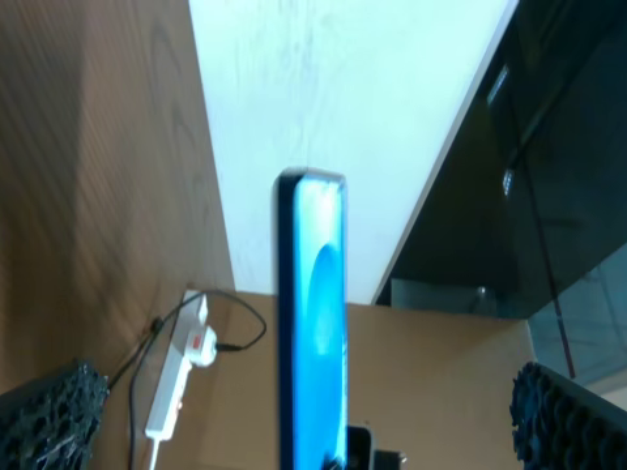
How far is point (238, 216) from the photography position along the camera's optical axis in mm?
846

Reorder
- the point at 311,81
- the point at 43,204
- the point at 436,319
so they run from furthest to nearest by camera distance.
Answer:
1. the point at 436,319
2. the point at 311,81
3. the point at 43,204

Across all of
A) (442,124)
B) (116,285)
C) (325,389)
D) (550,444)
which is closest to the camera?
(550,444)

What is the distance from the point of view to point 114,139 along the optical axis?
1.163 feet

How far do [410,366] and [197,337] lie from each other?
2.006 feet

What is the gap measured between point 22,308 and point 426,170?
0.569 m

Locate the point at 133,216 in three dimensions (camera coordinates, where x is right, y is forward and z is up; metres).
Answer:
(-0.180, 0.423, 0.019)

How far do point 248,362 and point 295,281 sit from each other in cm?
94.2

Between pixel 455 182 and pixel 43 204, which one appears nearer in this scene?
pixel 43 204

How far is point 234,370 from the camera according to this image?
1.006m

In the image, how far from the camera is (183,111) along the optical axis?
20.66 inches

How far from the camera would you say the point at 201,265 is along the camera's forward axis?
2.416 ft

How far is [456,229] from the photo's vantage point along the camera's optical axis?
3.673 feet

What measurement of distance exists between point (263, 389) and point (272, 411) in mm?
54

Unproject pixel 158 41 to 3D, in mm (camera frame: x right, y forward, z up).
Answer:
(-153, 417, 192)

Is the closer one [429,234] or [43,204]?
[43,204]

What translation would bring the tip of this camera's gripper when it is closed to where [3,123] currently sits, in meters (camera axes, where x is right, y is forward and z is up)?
(-0.168, 0.133, 0.095)

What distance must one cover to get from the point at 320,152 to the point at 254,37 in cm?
20.8

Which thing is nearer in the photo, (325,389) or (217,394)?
(325,389)

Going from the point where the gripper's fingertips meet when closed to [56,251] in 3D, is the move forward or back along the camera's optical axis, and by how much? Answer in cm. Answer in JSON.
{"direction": "forward", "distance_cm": 20.1}

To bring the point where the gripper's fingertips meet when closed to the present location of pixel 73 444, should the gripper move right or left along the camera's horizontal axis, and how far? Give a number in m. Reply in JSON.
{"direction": "left", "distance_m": 0.047}

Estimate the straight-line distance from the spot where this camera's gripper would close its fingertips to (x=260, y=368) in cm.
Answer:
96.7

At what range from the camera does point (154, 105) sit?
43.0 centimetres

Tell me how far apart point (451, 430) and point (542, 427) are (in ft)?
3.260

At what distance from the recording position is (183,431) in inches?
30.77

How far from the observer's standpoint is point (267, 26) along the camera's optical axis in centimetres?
49.9

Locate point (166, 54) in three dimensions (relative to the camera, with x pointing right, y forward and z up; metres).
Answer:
(-0.154, 0.441, 0.189)
